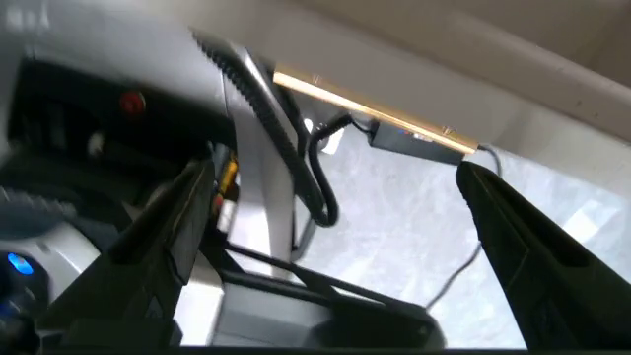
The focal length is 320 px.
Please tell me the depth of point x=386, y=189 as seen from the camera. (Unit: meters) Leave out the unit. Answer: 0.776
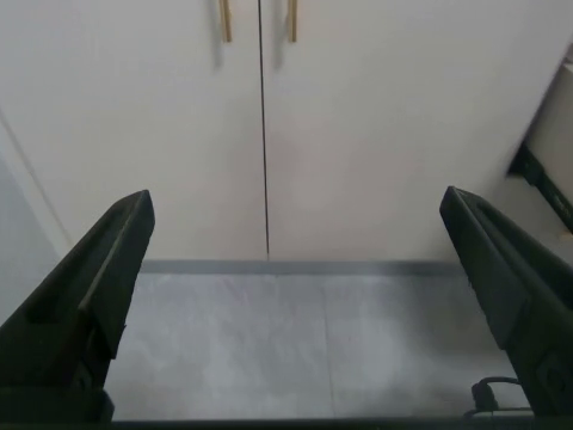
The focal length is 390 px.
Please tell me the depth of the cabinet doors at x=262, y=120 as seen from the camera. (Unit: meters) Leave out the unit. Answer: 0.599
